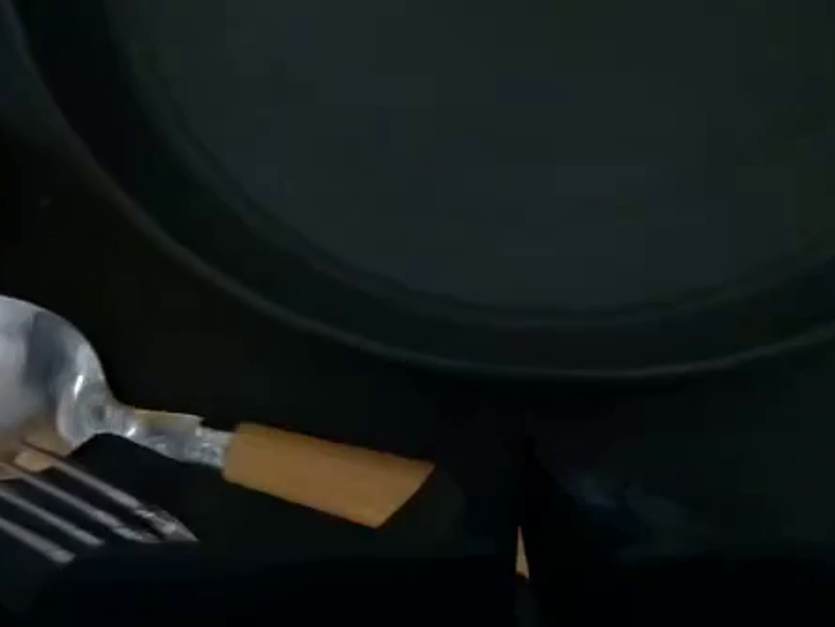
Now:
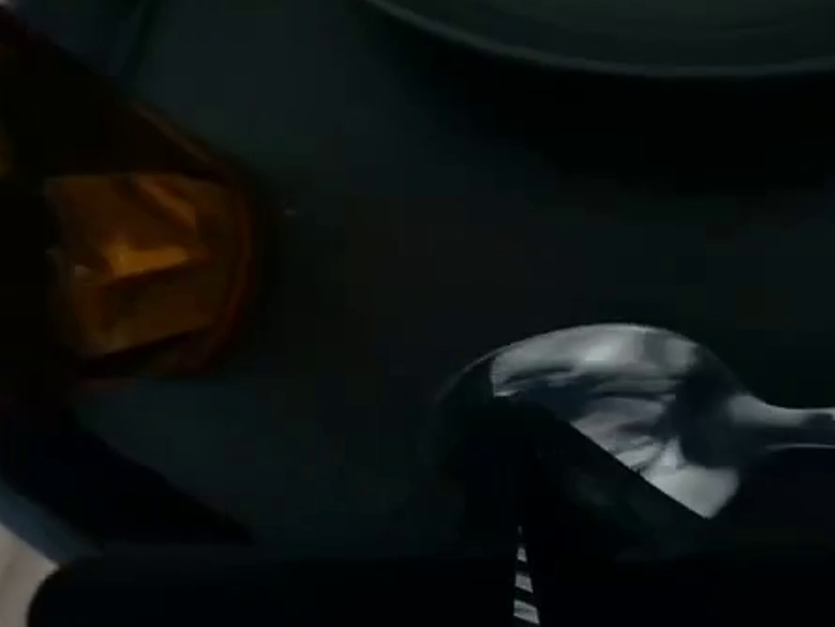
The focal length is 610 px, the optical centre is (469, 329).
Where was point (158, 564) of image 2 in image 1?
on the gripper
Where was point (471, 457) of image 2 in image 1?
on the gripper
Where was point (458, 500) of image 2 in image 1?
on the gripper
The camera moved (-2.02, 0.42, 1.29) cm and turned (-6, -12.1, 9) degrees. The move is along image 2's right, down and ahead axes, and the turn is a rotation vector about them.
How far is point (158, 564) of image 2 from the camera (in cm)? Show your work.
In image 1: it moves with the camera, so can't triangulate
Depth by eye ≈ 3.5 cm
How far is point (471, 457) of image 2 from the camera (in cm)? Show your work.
In image 1: it moves with the camera, so can't triangulate
Depth by eye ≈ 8.1 cm
